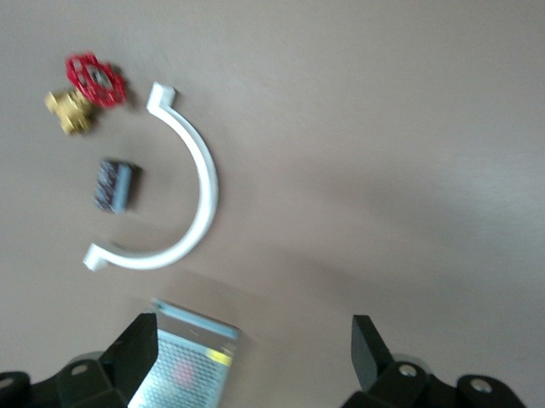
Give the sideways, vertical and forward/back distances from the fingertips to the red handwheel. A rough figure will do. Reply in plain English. 144 mm left, 162 mm up and 129 mm forward to reach the red handwheel.
